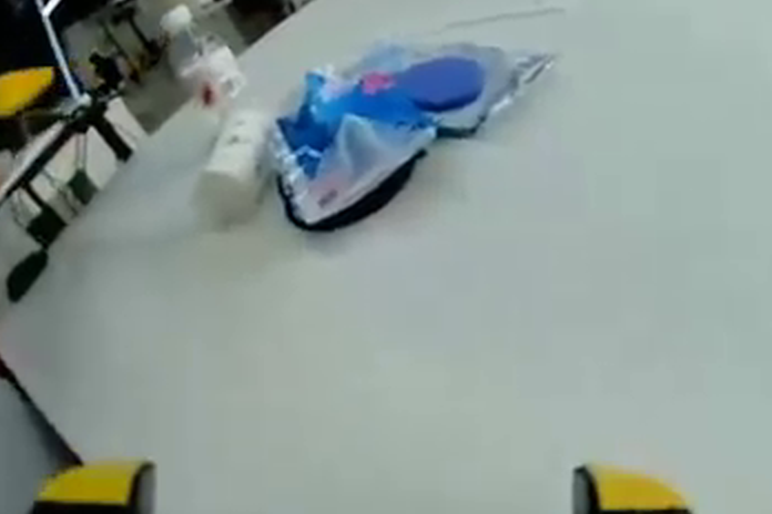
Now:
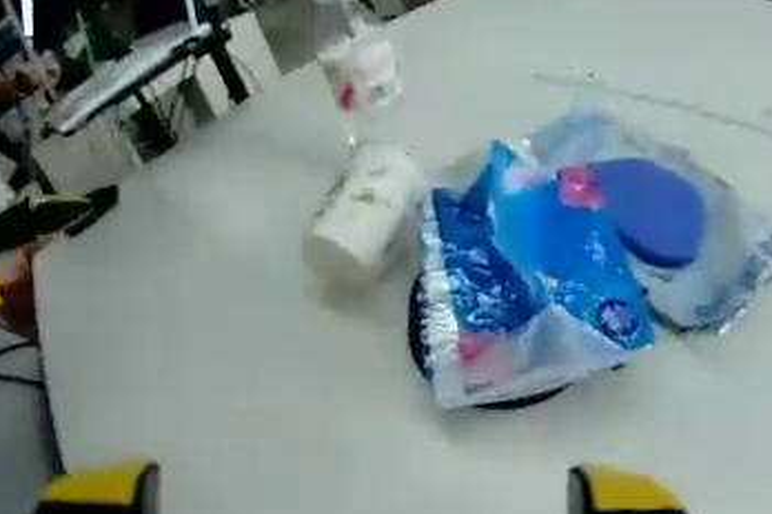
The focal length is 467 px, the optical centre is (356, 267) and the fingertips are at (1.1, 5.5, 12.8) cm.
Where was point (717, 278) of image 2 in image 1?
[490, 94]
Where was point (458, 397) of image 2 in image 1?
[317, 213]
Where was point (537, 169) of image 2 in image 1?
[344, 82]
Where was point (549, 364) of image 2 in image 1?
[368, 170]
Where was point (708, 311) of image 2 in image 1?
[483, 113]
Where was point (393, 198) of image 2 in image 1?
[252, 136]
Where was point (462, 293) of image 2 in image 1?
[307, 162]
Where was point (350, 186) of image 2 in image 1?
[222, 137]
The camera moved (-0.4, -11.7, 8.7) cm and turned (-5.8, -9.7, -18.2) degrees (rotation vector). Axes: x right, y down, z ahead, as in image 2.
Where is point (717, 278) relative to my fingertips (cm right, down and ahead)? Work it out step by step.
In image 1: (490, 94)
Lens distortion: too large to triangulate
Depth ≈ 19.8 cm
Right of the camera ≈ 19.7 cm
Down from the camera ≈ 0.6 cm
From the fingertips = (right, down, depth) - fingertips = (19.7, 0.6, 19.8) - (1.1, 5.5, 12.8) = (18.6, -4.9, 7.0) cm
Between the fingers? no
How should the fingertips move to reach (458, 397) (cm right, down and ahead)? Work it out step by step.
In image 1: (317, 213)
Lens distortion: small
Corrected for the turn = (317, 213) rotated by (5.8, 9.7, 18.2) degrees = (422, 168)
Shift in y = 168 - 397 = -229 px
Pixels from centre = 168 - 267 = -99 px
Depth = (focal length * move down - pixels from centre * move ahead) / shift = (467 * (-11.7) - (-99) * 8.7) / (-229) = (-5463.9 - (-861.3)) / (-229) = -4602.6 / (-229) = 20.1 cm
Right of the camera ≈ 4.6 cm
Down from the camera ≈ 5.9 cm
From the fingertips = (right, down, depth) - fingertips = (4.6, 5.9, 20.1) - (1.1, 5.5, 12.8) = (3.5, 0.4, 7.3) cm
Between the fingers? no
